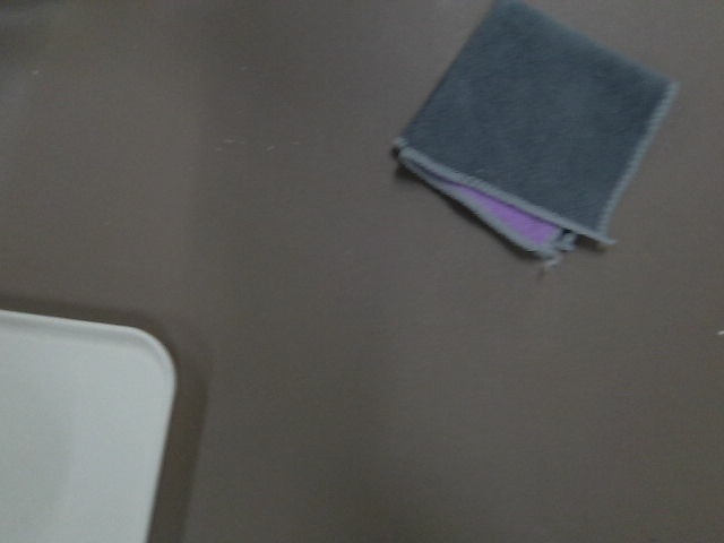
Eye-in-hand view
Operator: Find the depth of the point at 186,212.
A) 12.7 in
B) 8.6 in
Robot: A) 12.7 in
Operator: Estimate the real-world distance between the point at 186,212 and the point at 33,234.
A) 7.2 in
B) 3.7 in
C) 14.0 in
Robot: B) 3.7 in
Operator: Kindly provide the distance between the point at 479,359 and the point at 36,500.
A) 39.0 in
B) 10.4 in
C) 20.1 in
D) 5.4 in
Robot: B) 10.4 in
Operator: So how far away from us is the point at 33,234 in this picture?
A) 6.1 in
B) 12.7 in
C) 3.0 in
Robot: B) 12.7 in
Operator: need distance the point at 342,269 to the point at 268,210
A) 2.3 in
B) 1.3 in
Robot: A) 2.3 in
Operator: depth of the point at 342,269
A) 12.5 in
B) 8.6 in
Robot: A) 12.5 in
